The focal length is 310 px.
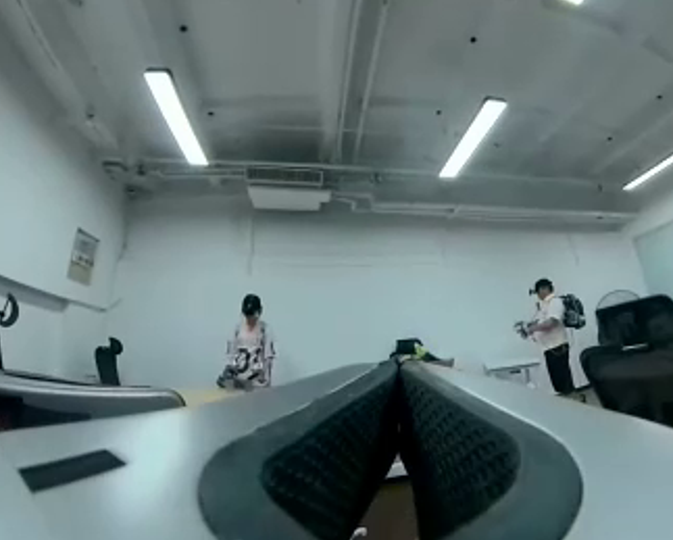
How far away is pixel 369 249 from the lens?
4343mm

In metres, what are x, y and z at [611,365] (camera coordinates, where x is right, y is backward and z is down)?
(1.046, -0.953, 0.431)

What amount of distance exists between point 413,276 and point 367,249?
29.00 inches

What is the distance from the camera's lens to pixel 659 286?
3713 mm

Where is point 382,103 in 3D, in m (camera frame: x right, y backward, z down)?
(0.474, -3.246, -1.894)

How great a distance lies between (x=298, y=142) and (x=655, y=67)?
15.389ft

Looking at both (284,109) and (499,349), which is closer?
(284,109)

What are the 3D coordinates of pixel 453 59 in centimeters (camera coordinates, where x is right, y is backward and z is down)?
(111.4, -256.5, -210.7)

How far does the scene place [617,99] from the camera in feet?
8.80

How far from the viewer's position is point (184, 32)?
2.24m

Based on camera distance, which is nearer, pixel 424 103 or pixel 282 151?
pixel 424 103

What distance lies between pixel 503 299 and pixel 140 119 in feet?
17.13

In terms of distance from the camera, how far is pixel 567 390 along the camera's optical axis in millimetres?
2847

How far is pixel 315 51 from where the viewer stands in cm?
249.4

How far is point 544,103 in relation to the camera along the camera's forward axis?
3004 millimetres

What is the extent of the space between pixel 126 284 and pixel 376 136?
3922 millimetres

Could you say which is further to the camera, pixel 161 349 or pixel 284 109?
pixel 161 349

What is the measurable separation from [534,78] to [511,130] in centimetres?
96.7

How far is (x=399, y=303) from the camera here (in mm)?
4184

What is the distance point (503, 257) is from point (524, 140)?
1.81m

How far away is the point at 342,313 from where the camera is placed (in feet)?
13.59
